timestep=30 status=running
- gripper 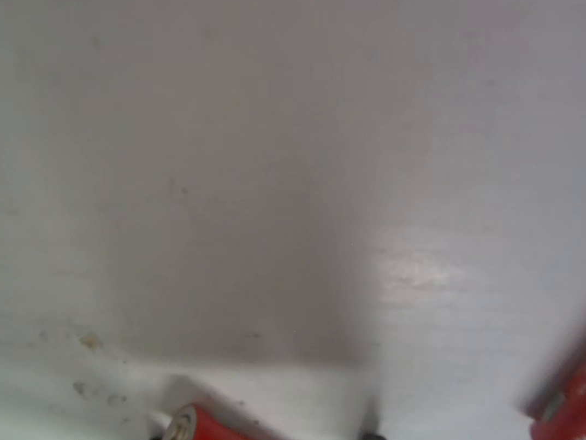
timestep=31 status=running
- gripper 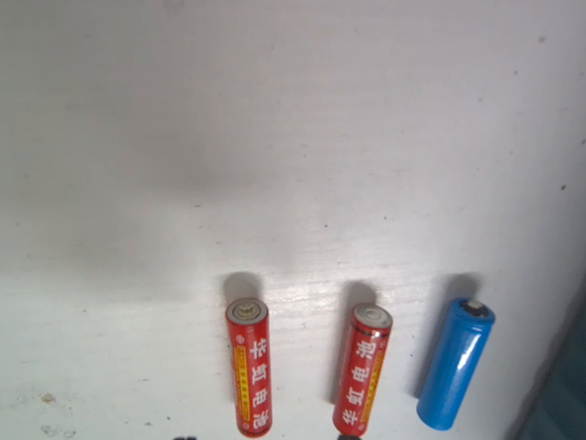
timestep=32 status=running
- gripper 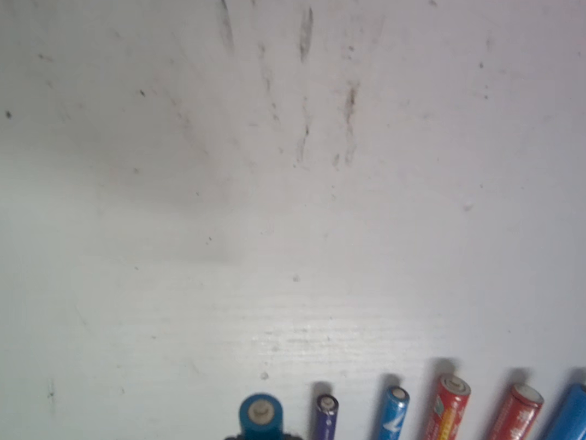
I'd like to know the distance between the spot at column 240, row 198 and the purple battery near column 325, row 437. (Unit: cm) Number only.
10.8
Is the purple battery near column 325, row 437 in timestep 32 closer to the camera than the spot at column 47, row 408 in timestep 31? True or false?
False
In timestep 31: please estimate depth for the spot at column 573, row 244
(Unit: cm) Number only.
13.0
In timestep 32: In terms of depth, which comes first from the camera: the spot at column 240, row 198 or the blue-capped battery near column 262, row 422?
blue-capped battery near column 262, row 422
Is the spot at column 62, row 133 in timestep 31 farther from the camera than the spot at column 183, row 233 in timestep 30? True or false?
True
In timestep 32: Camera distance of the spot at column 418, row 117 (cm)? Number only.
13.4
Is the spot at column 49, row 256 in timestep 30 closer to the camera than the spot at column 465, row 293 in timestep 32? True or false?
True
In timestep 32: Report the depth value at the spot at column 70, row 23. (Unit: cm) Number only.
10.6
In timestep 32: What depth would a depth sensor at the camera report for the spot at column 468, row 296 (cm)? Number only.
16.2
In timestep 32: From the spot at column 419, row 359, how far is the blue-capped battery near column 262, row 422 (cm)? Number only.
11.4
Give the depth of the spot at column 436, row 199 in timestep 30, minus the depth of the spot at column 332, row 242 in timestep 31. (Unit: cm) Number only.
-5.2
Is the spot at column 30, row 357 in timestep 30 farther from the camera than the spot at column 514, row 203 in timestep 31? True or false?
False
